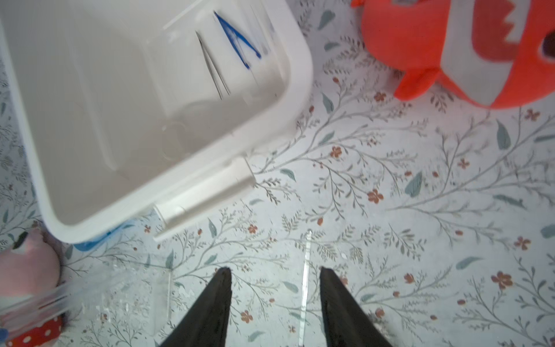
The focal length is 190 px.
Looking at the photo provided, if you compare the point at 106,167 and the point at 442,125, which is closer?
the point at 106,167

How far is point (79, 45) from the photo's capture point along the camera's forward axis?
236mm

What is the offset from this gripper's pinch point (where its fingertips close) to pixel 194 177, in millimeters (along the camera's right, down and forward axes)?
(-53, -45, 34)

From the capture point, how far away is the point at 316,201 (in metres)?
0.277

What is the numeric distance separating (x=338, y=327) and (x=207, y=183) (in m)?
0.128

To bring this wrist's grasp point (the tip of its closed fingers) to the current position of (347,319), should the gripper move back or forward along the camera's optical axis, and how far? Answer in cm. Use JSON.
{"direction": "back", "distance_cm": 3.2}

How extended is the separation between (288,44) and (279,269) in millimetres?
267

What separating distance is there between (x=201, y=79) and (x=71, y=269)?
0.421 m

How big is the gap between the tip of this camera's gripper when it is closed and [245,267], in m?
0.226

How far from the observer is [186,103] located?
1.067ft

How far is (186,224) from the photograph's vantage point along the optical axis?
6.29 inches

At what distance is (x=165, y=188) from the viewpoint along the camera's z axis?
0.421 feet

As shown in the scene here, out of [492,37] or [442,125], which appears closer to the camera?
[492,37]

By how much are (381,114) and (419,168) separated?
81 mm

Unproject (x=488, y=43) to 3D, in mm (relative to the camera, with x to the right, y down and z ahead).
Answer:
(188, -104, 171)

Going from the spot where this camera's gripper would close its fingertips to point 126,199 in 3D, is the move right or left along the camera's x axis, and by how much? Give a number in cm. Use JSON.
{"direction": "left", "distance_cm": 10.5}

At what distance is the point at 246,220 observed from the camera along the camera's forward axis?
0.982 feet

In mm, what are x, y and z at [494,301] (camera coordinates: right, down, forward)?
(258, 147, 228)

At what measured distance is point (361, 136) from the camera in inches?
10.55

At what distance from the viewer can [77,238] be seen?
147mm

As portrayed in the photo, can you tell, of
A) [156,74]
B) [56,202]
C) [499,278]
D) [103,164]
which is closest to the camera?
[56,202]

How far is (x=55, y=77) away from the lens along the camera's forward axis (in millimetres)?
195

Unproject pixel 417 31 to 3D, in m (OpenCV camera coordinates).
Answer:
(0.147, -0.133, 0.201)

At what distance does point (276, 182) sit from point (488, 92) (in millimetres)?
246

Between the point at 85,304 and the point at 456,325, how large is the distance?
0.589 meters

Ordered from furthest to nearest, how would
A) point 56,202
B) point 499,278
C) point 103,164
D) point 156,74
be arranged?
point 156,74
point 499,278
point 103,164
point 56,202

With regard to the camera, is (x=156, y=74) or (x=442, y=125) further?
(x=156, y=74)
